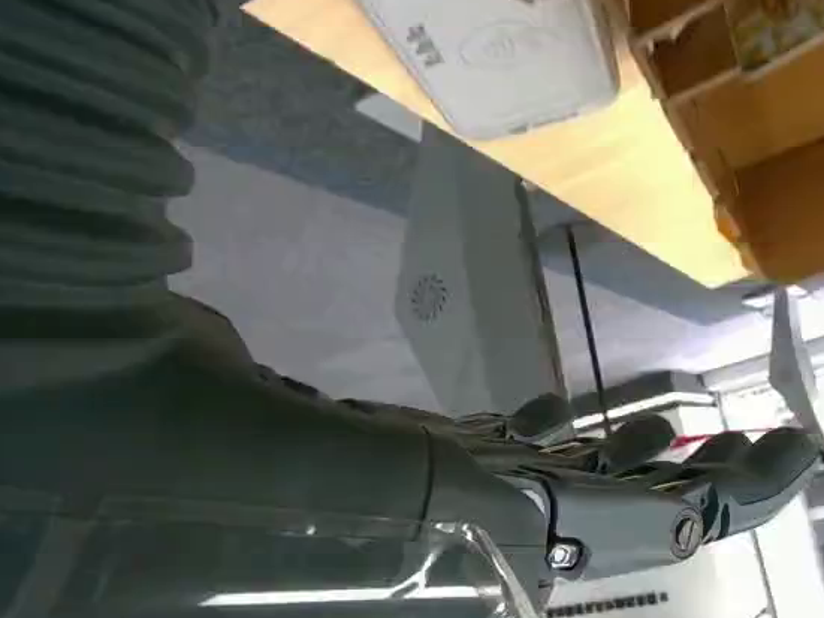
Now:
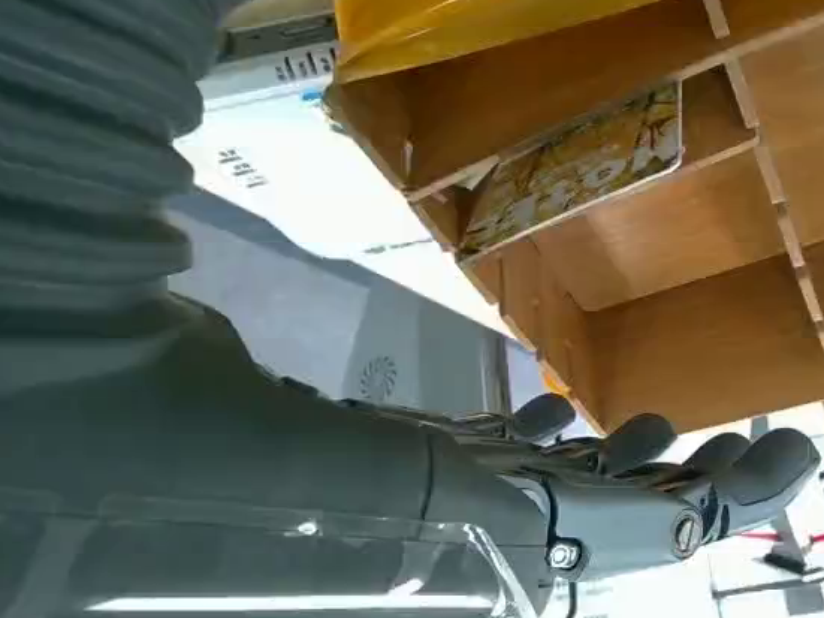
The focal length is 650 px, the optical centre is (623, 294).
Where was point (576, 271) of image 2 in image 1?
[729, 128]
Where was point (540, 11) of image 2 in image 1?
out of view
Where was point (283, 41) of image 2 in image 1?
out of view
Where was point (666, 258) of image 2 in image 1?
[814, 108]
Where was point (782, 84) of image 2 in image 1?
out of view
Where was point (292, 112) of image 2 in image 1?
out of view
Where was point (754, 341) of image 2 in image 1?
out of view
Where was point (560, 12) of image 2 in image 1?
out of view
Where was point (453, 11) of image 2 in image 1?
out of view
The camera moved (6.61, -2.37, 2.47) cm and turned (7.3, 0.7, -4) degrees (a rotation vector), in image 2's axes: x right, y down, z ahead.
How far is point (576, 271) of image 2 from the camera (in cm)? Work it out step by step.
In image 1: (729, 128)
Lens distortion: small
Corrected for the turn = (729, 128) rotated by (-7.3, -0.7, 4) degrees = (727, 221)
Parallax in x = 727 - 576 = 151 px
Pixels from centre = 727 - 623 = 104 px
Depth = (focal length * move right - pixels from centre * move ahead) / parallax = (650 * 6.61 - 104 * 2.47) / 151 = (4296.5 - 256.88) / 151 = 4039.62 / 151 = 26.8 cm
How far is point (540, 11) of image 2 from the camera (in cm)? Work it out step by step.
In image 1: out of view, so can't triangulate
Depth by eye ≈ 14.9 cm
